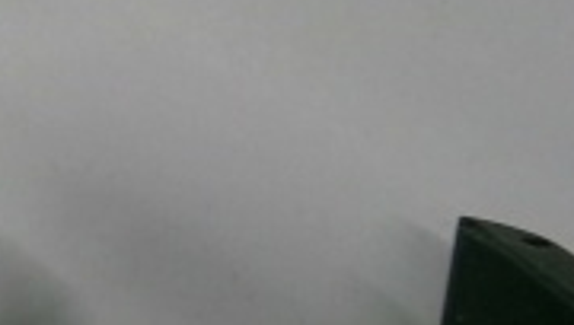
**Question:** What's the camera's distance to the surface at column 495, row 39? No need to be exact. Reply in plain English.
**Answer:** From where the picture was taken, the surface at column 495, row 39 is about 6 in away.

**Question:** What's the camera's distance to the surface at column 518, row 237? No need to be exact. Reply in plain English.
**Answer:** From where the picture was taken, the surface at column 518, row 237 is about 3 in away.

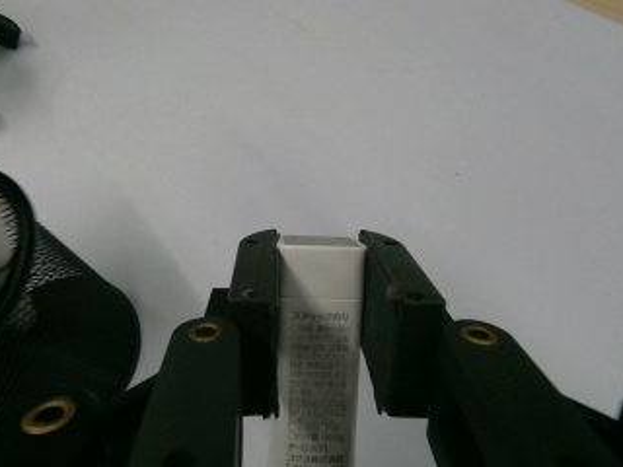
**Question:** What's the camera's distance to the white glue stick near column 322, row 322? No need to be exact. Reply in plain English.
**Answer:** From where the picture was taken, the white glue stick near column 322, row 322 is about 4 in away.

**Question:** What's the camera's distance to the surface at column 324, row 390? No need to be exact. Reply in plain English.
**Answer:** From where the picture was taken, the surface at column 324, row 390 is about 4 in away.

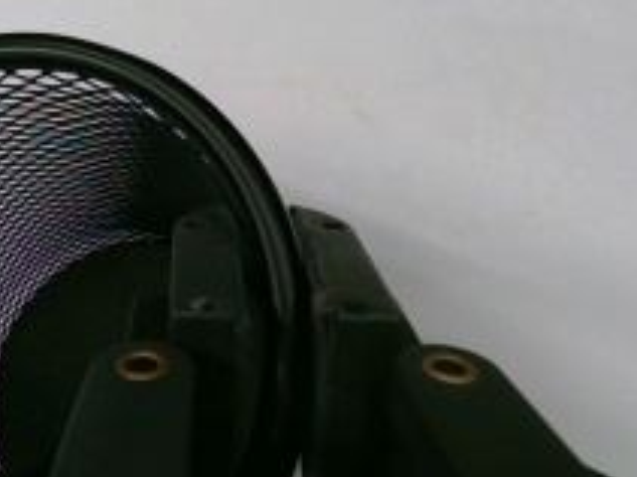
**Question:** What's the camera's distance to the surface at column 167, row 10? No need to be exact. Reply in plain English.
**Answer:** From where the picture was taken, the surface at column 167, row 10 is about 9 in away.

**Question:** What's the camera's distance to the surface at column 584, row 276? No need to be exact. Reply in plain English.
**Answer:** From where the picture was taken, the surface at column 584, row 276 is about 8 in away.

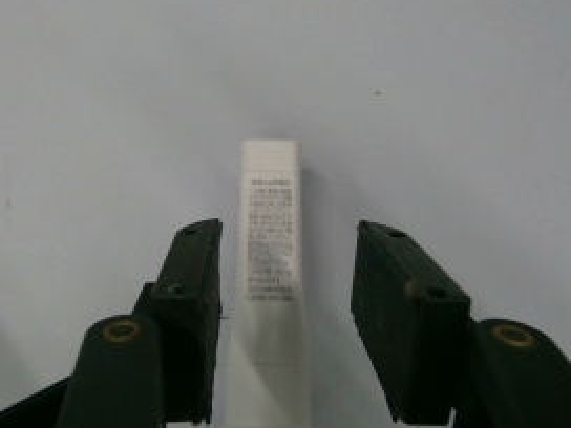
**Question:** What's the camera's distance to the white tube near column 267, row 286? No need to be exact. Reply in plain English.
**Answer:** From where the picture was taken, the white tube near column 267, row 286 is about 5 in away.

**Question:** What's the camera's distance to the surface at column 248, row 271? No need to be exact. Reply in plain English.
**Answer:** From where the picture was taken, the surface at column 248, row 271 is about 5 in away.

